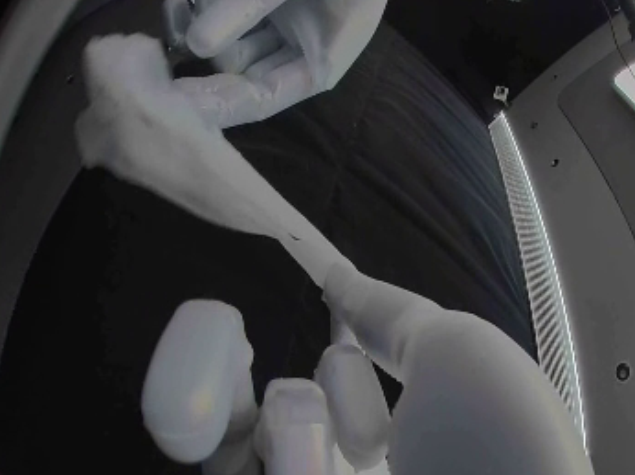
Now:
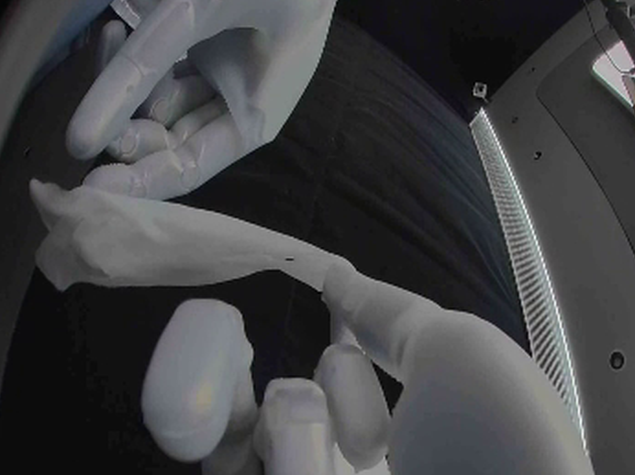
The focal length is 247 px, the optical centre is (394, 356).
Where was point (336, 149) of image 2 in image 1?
[358, 135]
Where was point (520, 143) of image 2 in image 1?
[538, 150]
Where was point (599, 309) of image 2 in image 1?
[607, 319]
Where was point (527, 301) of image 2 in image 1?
[536, 304]
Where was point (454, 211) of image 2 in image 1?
[469, 209]
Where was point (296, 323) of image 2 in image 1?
[311, 296]
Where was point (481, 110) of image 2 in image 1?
[501, 114]
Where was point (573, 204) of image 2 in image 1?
[588, 214]
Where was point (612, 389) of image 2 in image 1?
[616, 400]
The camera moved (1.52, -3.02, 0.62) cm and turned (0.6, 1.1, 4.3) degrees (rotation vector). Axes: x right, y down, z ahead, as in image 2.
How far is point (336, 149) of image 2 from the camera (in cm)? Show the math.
In image 1: (358, 135)
Lens distortion: too large to triangulate
Depth ≈ 77.9 cm
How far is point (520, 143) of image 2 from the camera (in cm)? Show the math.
In image 1: (538, 150)
Lens distortion: too large to triangulate
Depth ≈ 159.0 cm
